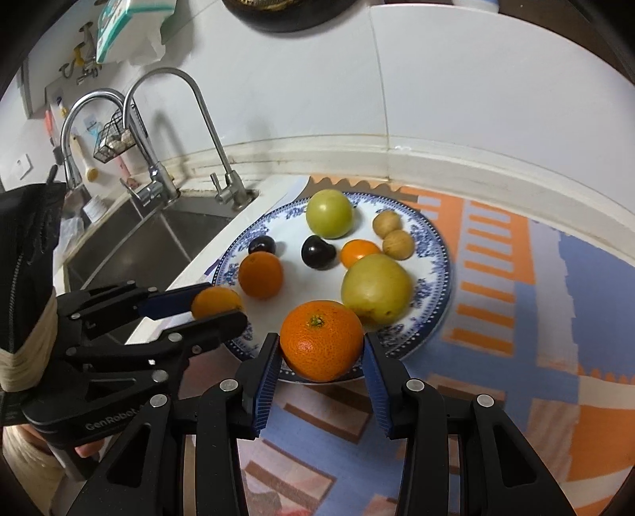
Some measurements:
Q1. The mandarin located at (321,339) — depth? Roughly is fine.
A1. 105 millimetres.

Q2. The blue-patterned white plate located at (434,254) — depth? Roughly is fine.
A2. 193 millimetres.

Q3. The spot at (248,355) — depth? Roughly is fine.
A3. 162 millimetres.

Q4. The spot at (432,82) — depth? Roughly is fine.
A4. 193 millimetres.

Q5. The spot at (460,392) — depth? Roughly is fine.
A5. 127 millimetres.

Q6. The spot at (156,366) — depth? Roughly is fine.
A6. 88 millimetres.

